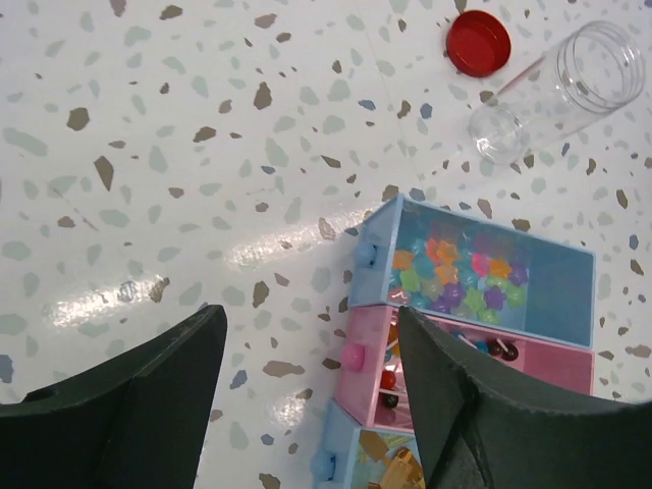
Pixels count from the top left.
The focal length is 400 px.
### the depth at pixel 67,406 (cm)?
approx. 6.0 cm

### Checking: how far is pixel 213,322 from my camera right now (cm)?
approx. 13.1 cm

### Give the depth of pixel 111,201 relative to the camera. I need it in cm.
approx. 29.1 cm

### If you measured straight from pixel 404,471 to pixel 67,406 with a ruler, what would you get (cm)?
approx. 29.9 cm

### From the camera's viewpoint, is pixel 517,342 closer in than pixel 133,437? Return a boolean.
false

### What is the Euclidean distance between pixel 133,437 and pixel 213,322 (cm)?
approx. 5.4 cm

